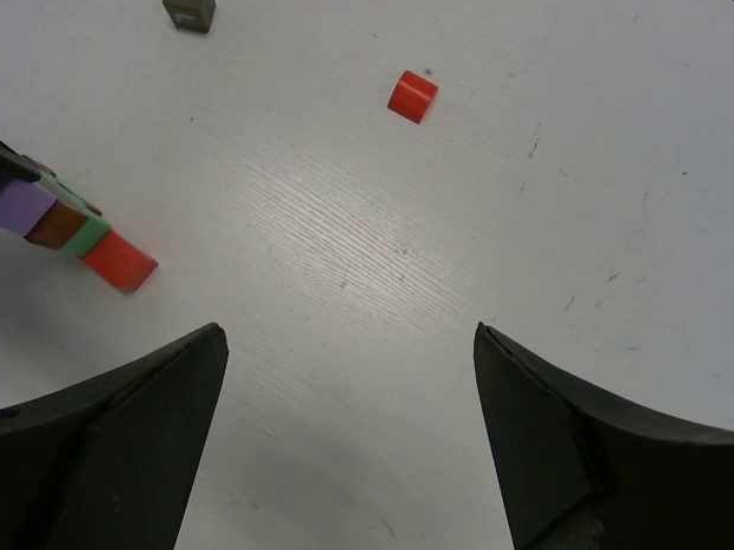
how far away is the spot at <301, 21> from the camera in this shot
Reply in plain English.
Answer:
About 0.396 meters from the camera.
What is the direct line distance between the spot at <81, 327> and the spot at <338, 35>? Reply in plain English.
Answer:
0.317 meters
What is the depth value of the spot at <454, 519>? Reply in plain English.
Answer:
It's 0.351 meters away.
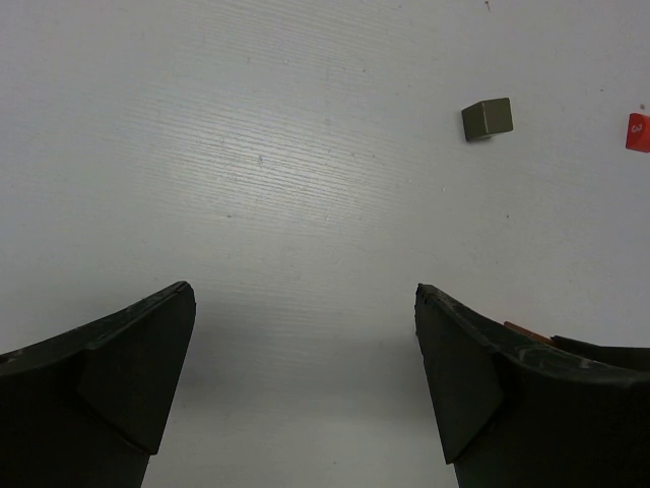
how far away is the spot at <489, 339> from the camera in this shot
Reply in plain English.
Answer:
About 0.091 meters from the camera.
What is the direct line distance between the spot at <489, 339> and the spot at <50, 453>? Reply in plain English.
Answer:
0.091 meters
What is the depth value of the spot at <151, 234>? Reply in plain English.
Answer:
It's 0.307 meters away.
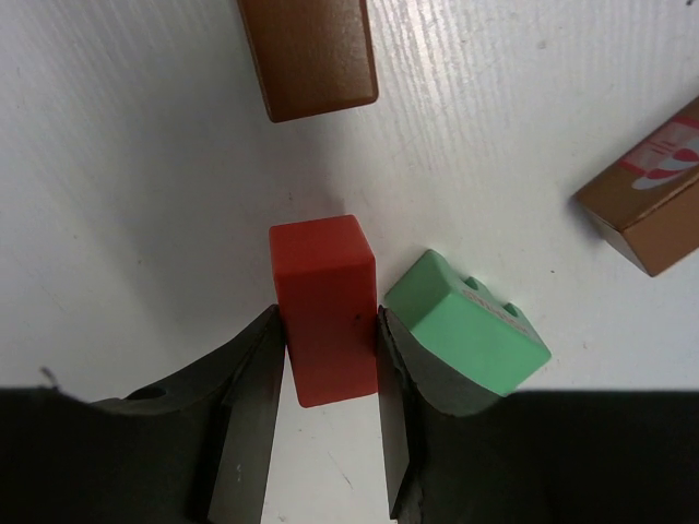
how far away is the spot at <565, 235> from the camera in this shot
Reply in plain English.
Answer:
About 0.174 meters from the camera.
What is the direct line distance between the spot at <565, 235> and the spot at <590, 94>? Reply in plain English.
Answer:
0.055 meters
What is the depth value of the spot at <668, 118>? Reply in plain English.
Answer:
It's 0.152 meters away.
